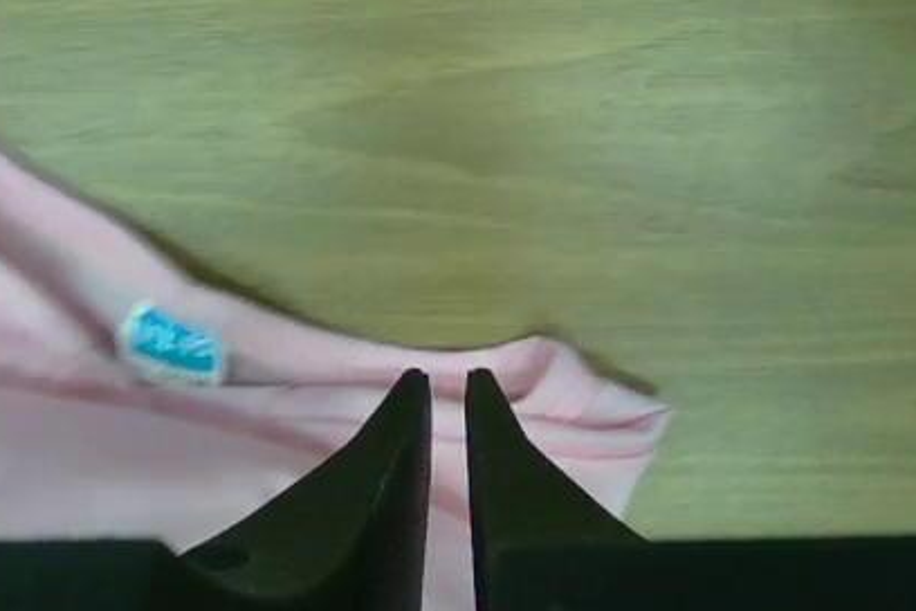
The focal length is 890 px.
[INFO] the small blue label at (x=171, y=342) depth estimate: 21.1 centimetres
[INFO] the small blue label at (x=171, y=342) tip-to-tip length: 2.7 centimetres
